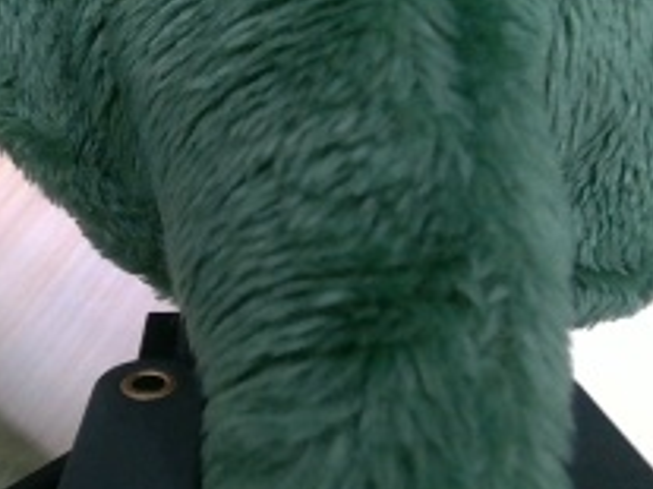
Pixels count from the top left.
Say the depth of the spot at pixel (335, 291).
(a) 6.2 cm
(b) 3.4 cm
(a) 6.2 cm
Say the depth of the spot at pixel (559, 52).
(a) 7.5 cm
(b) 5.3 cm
(a) 7.5 cm
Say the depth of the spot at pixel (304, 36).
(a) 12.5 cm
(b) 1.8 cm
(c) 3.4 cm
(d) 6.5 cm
(d) 6.5 cm
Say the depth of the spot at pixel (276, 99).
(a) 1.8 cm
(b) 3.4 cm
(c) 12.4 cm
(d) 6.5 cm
(d) 6.5 cm
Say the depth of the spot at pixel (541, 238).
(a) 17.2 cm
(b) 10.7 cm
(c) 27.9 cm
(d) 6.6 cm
(d) 6.6 cm
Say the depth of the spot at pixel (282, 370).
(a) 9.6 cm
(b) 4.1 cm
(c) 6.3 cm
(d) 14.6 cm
(c) 6.3 cm
